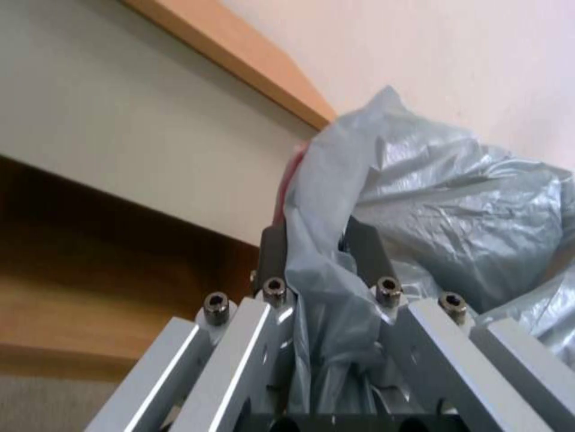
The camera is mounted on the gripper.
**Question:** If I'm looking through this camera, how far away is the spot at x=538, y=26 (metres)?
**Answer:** The camera is 0.813 m from the spot at x=538, y=26.

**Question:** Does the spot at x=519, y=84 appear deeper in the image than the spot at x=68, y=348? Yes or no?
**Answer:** Yes.

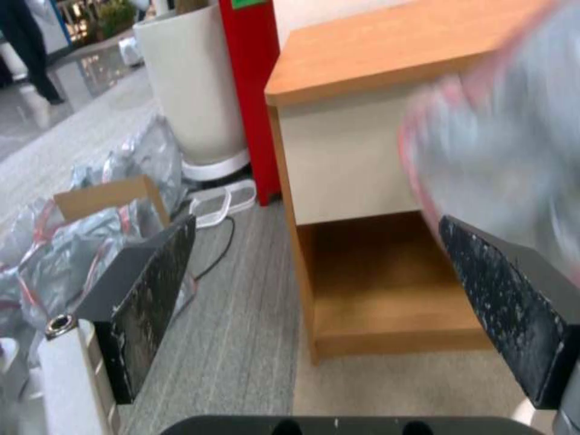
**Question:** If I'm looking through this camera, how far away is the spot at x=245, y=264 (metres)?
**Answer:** The camera is 0.862 m from the spot at x=245, y=264.

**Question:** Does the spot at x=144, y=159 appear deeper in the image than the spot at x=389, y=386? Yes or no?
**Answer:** Yes.

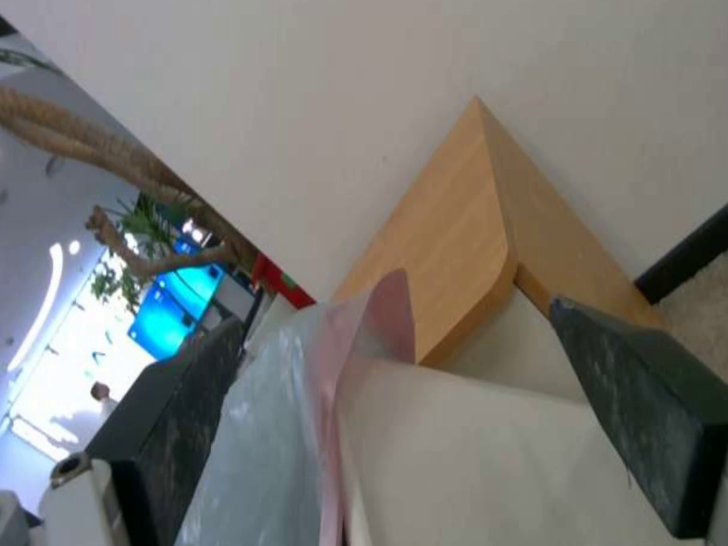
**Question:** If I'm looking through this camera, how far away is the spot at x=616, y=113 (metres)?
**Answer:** The camera is 0.593 m from the spot at x=616, y=113.

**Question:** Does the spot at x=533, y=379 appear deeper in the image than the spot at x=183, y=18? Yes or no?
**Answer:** No.

